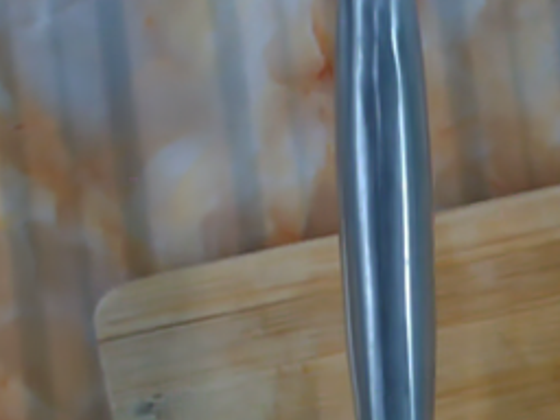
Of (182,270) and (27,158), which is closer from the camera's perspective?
(182,270)

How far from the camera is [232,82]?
359mm

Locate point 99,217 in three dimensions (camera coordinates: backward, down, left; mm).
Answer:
(-362, 3, 63)

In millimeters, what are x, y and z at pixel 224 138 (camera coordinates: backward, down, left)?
(-357, -25, 19)

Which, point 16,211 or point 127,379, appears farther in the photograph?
point 16,211

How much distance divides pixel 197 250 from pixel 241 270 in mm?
27

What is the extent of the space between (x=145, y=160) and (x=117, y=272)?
4.1cm

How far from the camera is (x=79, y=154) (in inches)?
14.38

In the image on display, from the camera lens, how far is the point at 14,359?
36.1cm

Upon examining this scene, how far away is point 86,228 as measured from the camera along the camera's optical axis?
0.362 m

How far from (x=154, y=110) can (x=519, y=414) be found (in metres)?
0.166

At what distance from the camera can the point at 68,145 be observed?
14.41 inches

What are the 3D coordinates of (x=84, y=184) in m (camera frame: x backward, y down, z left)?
(-0.364, -0.009, 0.069)

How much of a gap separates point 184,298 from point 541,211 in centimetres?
12.3

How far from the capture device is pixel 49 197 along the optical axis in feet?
1.199

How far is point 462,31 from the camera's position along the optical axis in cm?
34.8

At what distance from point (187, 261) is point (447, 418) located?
0.107 metres

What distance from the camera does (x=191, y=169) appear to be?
35.8 cm

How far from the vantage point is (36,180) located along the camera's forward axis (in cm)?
36.7

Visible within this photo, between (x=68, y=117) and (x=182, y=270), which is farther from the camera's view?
(x=68, y=117)
